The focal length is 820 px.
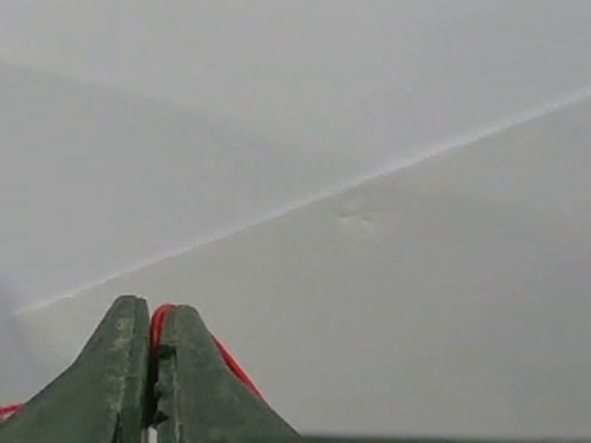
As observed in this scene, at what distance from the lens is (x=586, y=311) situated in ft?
2.354

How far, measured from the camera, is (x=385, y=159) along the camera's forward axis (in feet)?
2.243

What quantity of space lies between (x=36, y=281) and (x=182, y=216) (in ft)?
0.465

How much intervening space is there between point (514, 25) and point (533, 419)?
330mm

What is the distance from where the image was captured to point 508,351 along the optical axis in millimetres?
723

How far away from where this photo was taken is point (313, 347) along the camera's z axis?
28.14 inches

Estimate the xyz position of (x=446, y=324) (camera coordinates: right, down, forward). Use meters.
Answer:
(0.122, 0.087, 0.715)

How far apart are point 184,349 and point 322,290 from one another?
0.592 metres

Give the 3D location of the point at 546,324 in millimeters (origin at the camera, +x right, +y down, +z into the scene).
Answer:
(203, 86, 719)

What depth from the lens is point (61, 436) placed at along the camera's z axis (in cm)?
8.2

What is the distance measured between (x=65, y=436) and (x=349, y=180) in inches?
24.00

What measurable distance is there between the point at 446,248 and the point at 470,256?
2.1cm

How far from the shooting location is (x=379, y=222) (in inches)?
27.32

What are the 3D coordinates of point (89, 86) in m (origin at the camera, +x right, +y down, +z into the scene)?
(-0.170, -0.111, 0.657)

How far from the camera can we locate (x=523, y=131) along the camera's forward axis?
2.243 feet

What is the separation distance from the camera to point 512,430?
2.427ft

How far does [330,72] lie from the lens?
66.5 centimetres
